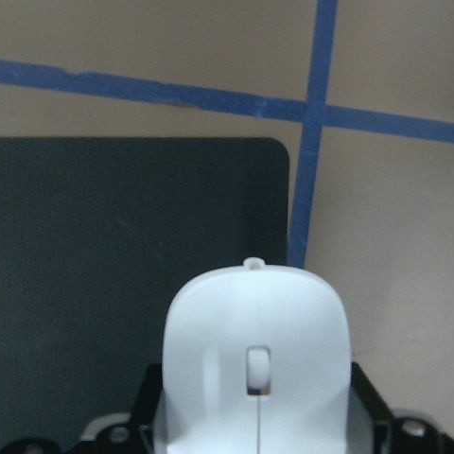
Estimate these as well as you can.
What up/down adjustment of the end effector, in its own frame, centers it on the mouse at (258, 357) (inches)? up: 1.0
